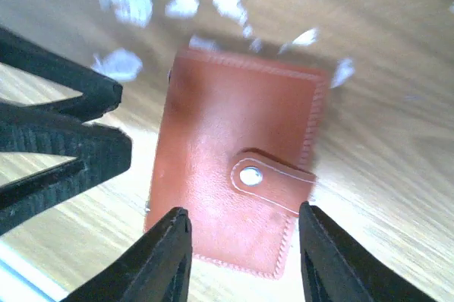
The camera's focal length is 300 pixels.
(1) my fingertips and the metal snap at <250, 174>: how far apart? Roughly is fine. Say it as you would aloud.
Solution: Forty-one millimetres.
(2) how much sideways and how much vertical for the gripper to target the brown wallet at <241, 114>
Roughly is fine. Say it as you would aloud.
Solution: Two millimetres left, then thirteen millimetres up.
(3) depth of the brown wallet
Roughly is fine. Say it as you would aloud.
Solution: One hundred forty millimetres.
